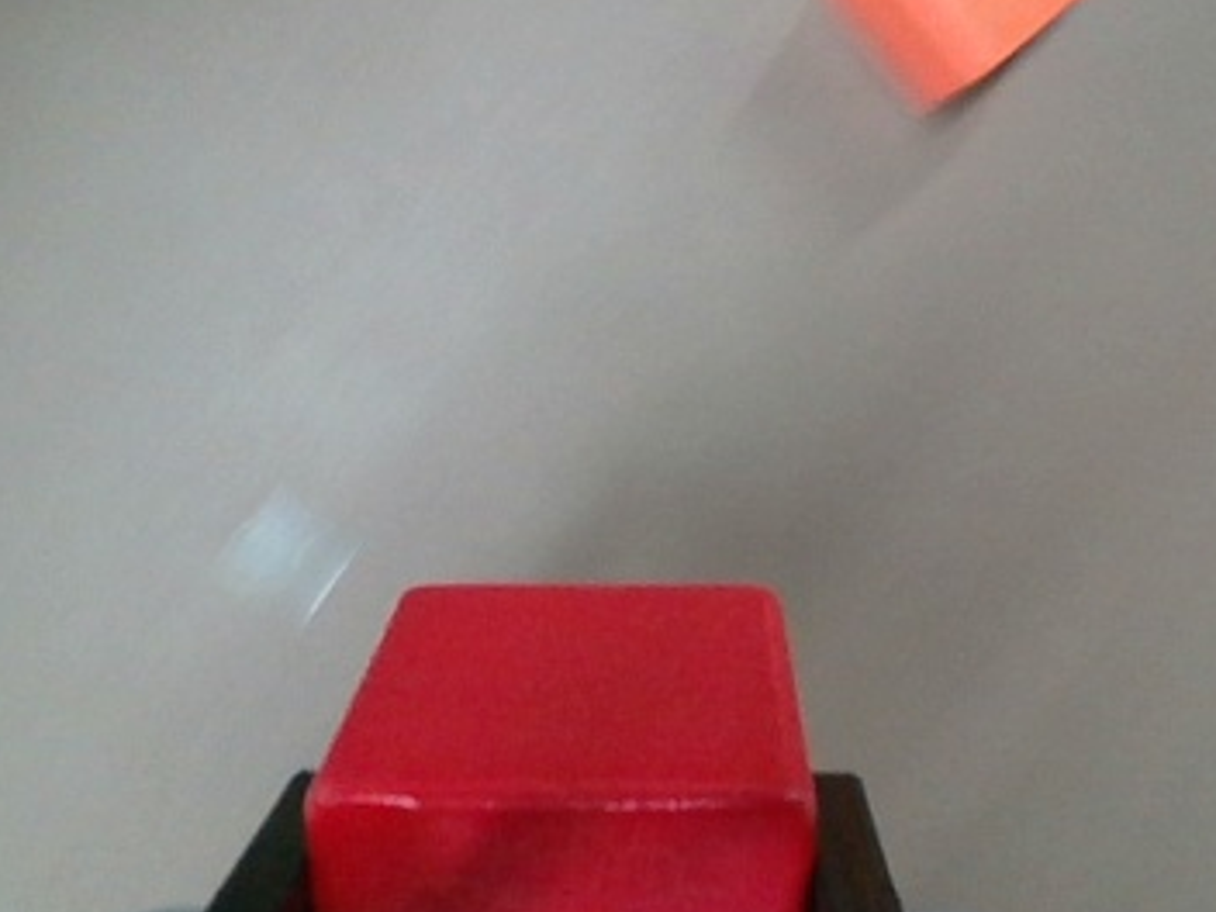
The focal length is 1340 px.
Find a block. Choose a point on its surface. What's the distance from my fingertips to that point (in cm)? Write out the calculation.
Where the fingertips would meet: at (572, 842), depth ~ 16.4 cm
Block: at (564, 785), depth ~ 13.0 cm
Forward = object depth - fingertip depth = 13.0 - 16.4 = -3.4 cm
Right of the fingertips ~ 0.1 cm
Down from the fingertips ~ -1.9 cm
Total distance = sqrt(forward**2 + right**2 + down**2) = sqrt((-3.4)**2 + 0.1**2 + (-1.9)**2) = 3.9 cm
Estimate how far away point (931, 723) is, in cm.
38.8
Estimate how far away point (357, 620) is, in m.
0.370
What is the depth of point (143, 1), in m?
0.368
